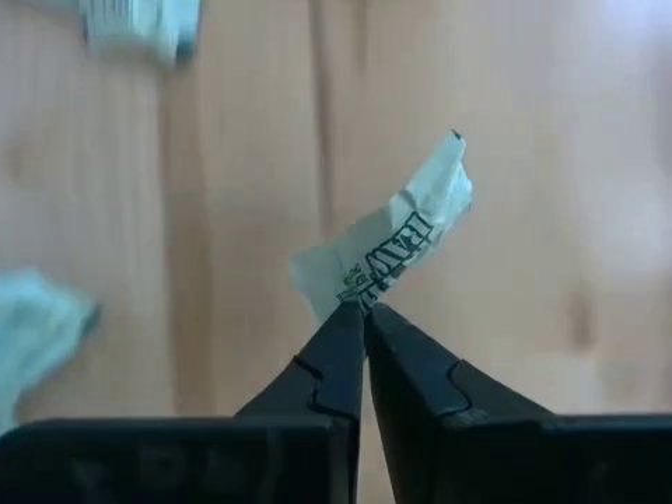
In this image, the depth of the crumpled packet at (360, 286) is roughly 108 mm.
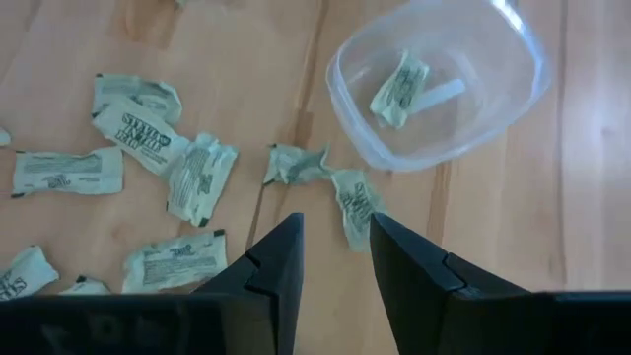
In this image, the depth of the spot at (203, 86) is roughly 220 mm.
